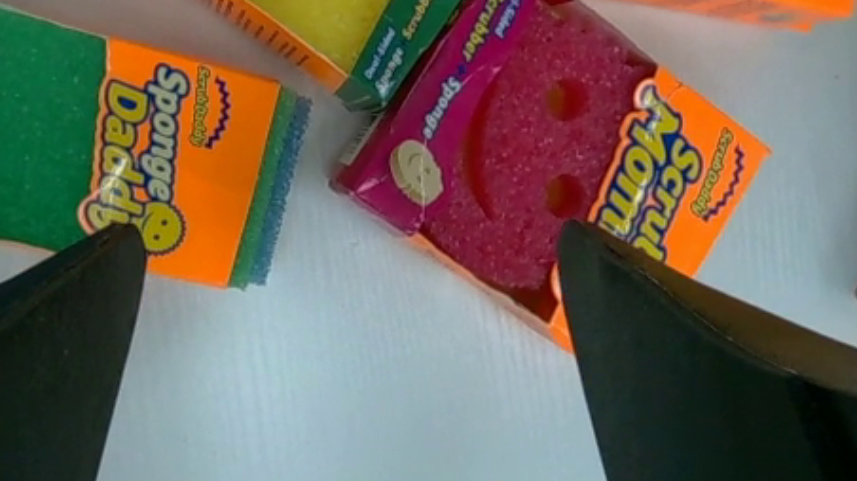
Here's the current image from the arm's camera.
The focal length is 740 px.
State the distance between the gripper fingertips and the sponge pack near <19, 127>. Use m. The distance from the fingertips to the sponge pack near <19, 127> is 0.126m.
